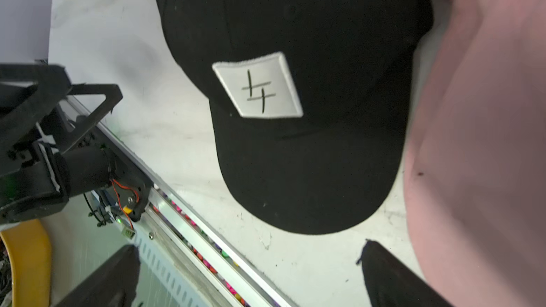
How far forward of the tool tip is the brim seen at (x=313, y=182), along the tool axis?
The forward offset of the brim seen at (x=313, y=182) from the gripper's fingertips along the gripper's pointing direction is 9.4 cm.

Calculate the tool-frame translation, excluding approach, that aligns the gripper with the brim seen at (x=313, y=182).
The sideways and vertical offset from the gripper's axis to the brim seen at (x=313, y=182) is 5.4 cm to the right and 4.3 cm down.

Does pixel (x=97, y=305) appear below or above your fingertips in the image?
Pixel (x=97, y=305) appears below the fingertips in the image.

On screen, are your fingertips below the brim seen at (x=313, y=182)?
Yes.

